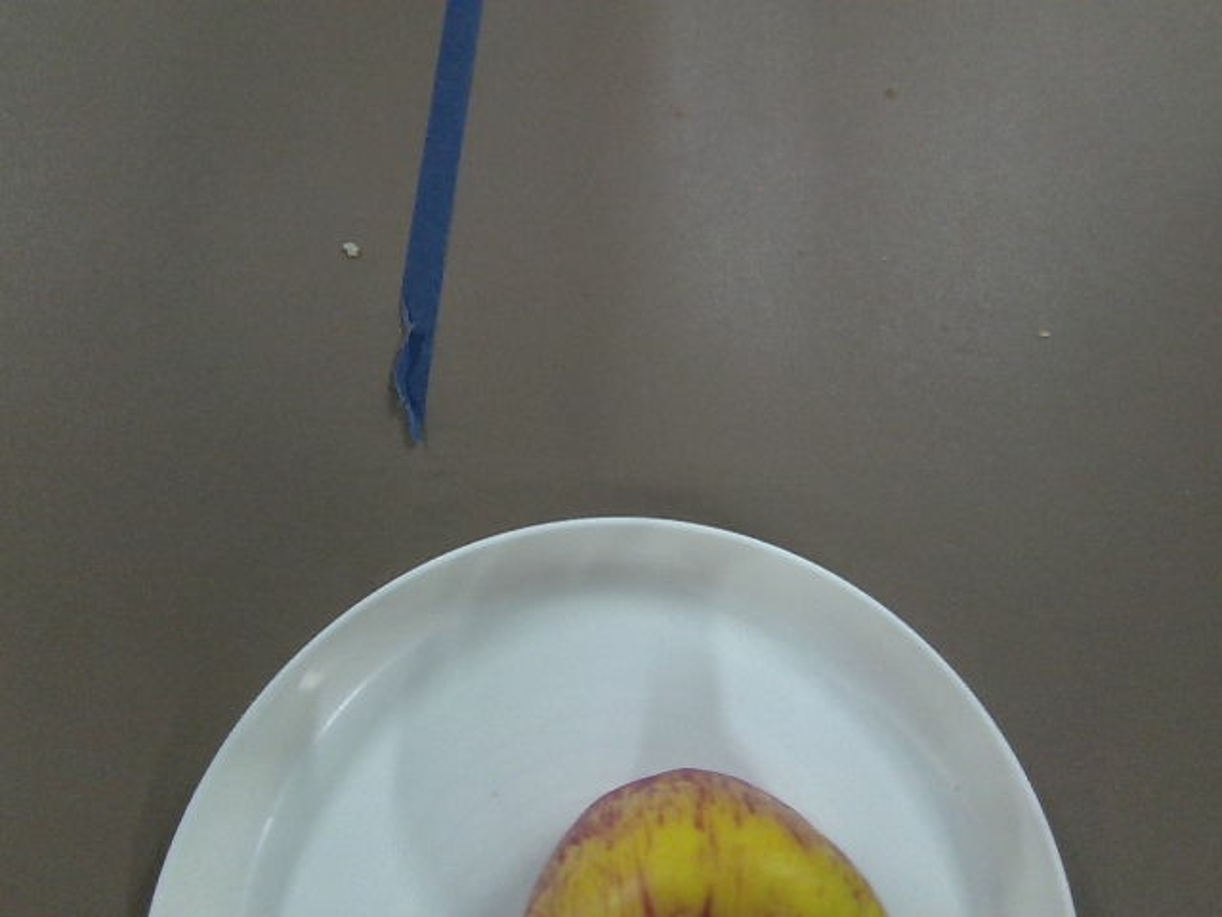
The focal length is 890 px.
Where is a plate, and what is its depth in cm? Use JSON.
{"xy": [478, 669], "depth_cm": 19.4}
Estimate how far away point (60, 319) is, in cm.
21.2
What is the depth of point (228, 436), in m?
0.208
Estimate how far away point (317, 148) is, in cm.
22.7
